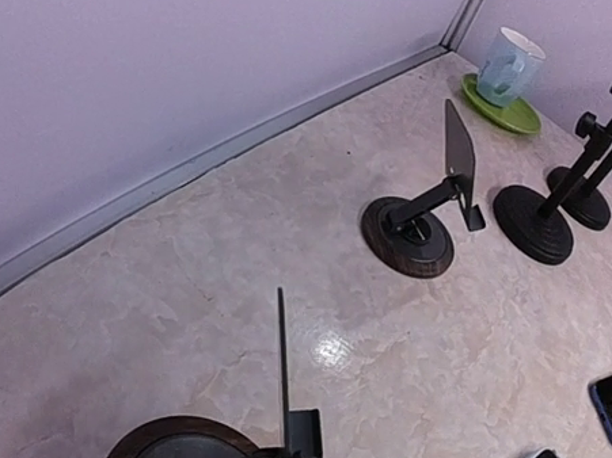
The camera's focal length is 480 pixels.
Question: The spot at (506, 251) and the spot at (133, 198): which one is nearer to the camera?
Answer: Pretty sure it's the spot at (133, 198).

Question: How much distance separates the camera from the spot at (531, 255)? Give it in meters.
Answer: Roughly 0.482 metres from the viewpoint.

Question: Identify the one closer to the camera: the spot at (187, 209) or the spot at (87, 389).
Answer: The spot at (87, 389), it seems.

